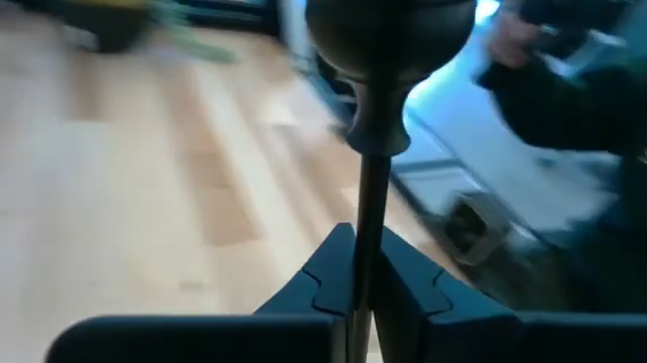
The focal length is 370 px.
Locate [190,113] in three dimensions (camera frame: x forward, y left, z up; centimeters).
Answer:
(36.7, 13.2, 6.8)

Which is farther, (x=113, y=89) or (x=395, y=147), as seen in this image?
(x=113, y=89)

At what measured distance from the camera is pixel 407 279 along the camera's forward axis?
71 millimetres

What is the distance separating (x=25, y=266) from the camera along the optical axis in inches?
8.36

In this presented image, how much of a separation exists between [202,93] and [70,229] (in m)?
0.208

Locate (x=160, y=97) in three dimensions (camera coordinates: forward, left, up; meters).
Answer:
(0.373, 0.165, 0.085)

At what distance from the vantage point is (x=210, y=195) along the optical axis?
293 mm

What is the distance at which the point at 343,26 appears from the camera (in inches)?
2.56

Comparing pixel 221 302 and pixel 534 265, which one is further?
pixel 534 265

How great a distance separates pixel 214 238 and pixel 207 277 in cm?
3.3

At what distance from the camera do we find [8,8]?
413mm

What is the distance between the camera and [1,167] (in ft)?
0.848

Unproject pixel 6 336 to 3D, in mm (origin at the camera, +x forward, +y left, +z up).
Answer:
(185, 158, -77)

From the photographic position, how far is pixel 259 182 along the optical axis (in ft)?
1.049

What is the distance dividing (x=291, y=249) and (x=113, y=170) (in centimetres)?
15.0

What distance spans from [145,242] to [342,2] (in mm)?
231

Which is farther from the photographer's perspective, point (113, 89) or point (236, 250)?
point (113, 89)

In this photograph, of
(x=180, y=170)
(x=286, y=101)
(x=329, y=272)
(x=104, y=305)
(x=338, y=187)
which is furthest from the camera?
(x=286, y=101)

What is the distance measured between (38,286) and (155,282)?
0.198ft

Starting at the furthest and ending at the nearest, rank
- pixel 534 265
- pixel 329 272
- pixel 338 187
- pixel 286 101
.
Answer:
pixel 286 101 > pixel 338 187 > pixel 534 265 > pixel 329 272

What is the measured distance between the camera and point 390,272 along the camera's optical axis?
0.077m

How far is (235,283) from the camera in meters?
0.241

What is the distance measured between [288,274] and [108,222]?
0.127 m
